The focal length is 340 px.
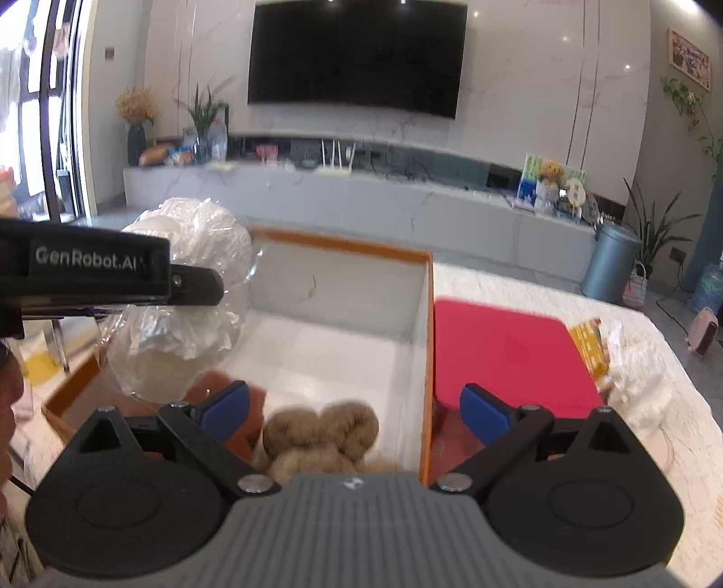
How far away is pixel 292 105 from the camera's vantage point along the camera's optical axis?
1687 mm

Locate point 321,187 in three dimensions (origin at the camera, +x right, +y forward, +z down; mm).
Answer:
(-180, 1672, -603)

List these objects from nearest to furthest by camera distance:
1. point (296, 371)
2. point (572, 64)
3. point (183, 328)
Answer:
point (183, 328) < point (296, 371) < point (572, 64)

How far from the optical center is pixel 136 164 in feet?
6.139

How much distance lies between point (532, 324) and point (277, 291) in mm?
273

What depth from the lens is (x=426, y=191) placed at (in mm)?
1559

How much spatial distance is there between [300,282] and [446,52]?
1606 mm

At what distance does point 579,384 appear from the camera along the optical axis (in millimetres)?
185

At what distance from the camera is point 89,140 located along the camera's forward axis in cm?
156.9

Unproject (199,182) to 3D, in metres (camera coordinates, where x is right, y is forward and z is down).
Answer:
(-0.952, 1.797, -0.737)

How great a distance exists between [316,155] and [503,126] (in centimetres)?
106.2

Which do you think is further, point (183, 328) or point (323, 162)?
point (323, 162)

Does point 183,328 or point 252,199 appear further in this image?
point 252,199

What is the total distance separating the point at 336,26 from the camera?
131.4cm

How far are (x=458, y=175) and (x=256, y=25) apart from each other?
1474mm

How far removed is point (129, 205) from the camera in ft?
6.546

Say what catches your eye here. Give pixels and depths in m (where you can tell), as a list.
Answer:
- fuzzy brown toy (316, 434): 0.215 m
- brown cloth (253, 407)
- box (344, 253): 0.344 m

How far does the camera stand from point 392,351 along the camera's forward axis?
369mm
